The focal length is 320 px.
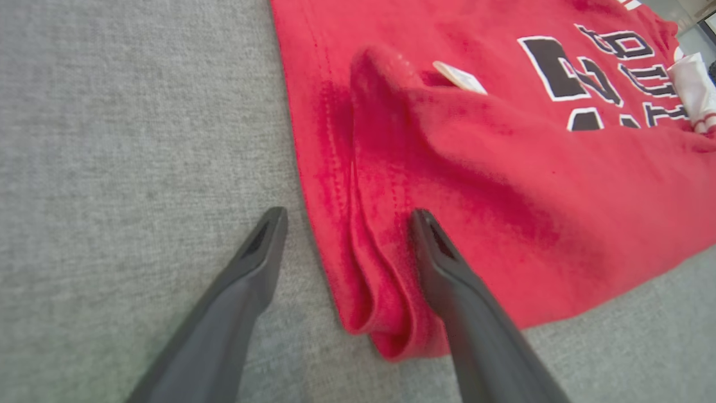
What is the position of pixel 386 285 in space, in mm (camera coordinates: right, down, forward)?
(8, 24, 90)

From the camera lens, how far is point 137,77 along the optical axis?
3.36 inches

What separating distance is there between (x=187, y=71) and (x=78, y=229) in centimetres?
5.5

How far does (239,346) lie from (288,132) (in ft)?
0.208

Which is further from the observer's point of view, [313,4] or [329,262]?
[313,4]

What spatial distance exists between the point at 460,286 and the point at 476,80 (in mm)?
102

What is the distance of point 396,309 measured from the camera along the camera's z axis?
8.8cm

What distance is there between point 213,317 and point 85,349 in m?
0.029

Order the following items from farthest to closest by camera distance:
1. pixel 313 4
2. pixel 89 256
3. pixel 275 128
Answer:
pixel 313 4, pixel 275 128, pixel 89 256

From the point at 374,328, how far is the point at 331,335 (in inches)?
0.48

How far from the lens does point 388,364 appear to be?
8.9 centimetres

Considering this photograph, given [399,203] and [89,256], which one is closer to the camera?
[89,256]

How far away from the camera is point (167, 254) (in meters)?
0.074

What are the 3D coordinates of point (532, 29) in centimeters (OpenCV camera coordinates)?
(10.1, -10.0, 18.4)

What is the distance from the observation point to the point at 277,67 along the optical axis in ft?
0.350

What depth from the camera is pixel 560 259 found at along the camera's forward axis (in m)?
0.114

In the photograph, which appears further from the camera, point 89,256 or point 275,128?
point 275,128

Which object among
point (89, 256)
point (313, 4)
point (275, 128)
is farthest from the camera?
point (313, 4)

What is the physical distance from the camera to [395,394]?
0.284ft

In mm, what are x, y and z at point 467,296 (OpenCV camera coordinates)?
(25, 22, 73)

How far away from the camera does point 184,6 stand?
100mm

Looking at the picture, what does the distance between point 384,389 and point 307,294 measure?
0.034 meters

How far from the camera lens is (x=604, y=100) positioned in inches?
7.21
